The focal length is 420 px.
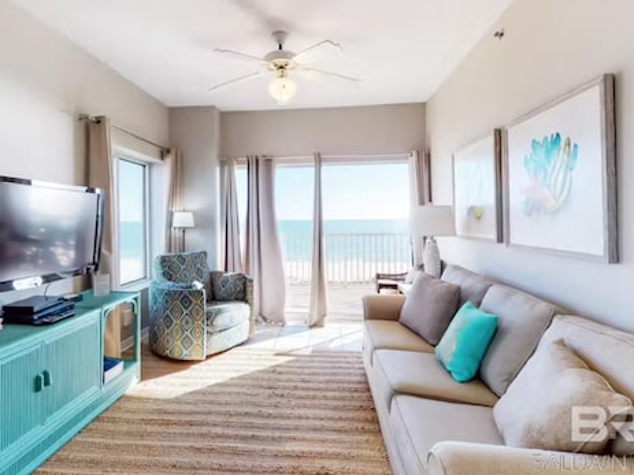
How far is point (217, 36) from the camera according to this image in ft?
10.3

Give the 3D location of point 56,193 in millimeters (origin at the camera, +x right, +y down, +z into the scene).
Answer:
(-1551, -260, 2444)

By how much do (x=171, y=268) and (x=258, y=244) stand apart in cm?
119

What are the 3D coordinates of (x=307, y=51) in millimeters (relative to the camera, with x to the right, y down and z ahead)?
(-75, -1329, 3056)

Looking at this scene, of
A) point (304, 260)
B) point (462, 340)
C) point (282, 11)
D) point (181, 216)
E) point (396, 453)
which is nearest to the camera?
point (396, 453)

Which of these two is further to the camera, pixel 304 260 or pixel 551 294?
pixel 304 260

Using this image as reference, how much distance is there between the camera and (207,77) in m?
3.96

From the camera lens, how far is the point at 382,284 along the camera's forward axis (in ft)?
14.8

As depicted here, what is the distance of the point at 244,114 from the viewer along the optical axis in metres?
5.10

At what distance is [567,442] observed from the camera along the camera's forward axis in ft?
4.22

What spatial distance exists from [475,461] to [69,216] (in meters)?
2.54

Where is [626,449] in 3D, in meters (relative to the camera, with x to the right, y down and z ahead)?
(0.89, 0.62, 1.26)

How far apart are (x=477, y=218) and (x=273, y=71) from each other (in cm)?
193

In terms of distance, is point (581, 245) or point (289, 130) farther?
point (289, 130)

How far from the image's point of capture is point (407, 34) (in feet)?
10.6

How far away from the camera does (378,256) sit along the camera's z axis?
632cm

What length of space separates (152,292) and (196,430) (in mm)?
1737

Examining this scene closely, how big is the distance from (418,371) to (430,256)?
1812mm

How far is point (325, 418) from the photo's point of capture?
2.61 meters

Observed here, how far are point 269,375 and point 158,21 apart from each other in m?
2.71

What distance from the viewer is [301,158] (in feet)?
16.5

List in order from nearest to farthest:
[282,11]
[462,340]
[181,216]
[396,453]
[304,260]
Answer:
[396,453] → [462,340] → [282,11] → [181,216] → [304,260]

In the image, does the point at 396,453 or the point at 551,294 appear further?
the point at 551,294
